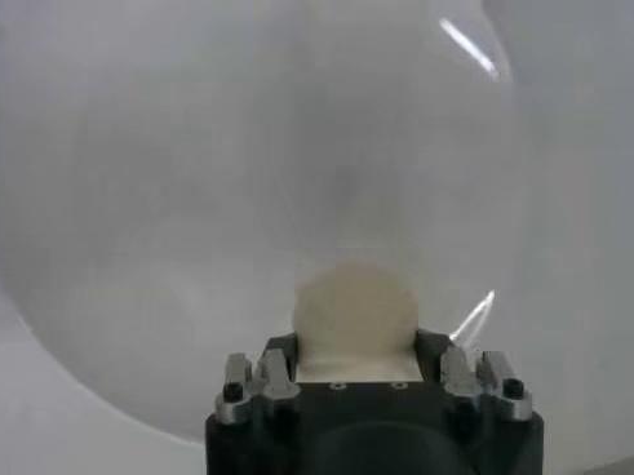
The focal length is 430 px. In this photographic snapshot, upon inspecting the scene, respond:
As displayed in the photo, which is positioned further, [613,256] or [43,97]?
[613,256]

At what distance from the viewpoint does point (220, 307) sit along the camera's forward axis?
0.848 feet

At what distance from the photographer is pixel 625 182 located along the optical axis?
0.330m

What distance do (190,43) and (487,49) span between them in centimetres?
18.2

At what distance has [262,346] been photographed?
26.7 centimetres

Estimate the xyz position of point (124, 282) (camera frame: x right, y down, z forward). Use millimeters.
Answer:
(-108, 25, 244)

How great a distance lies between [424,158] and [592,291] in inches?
7.44

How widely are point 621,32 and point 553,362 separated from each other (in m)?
0.261

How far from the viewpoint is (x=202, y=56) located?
0.240 meters

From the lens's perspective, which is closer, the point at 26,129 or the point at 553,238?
the point at 26,129

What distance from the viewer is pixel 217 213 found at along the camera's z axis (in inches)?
9.95

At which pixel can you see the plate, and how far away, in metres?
(182, 194), 0.247 metres

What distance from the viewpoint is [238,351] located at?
0.264 m

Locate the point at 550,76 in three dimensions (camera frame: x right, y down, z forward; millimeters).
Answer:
(171, -117, 302)

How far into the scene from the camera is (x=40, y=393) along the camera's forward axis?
241mm

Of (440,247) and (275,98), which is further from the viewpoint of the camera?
(440,247)

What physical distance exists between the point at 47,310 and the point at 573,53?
15.18 inches

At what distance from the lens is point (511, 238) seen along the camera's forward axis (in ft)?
0.995
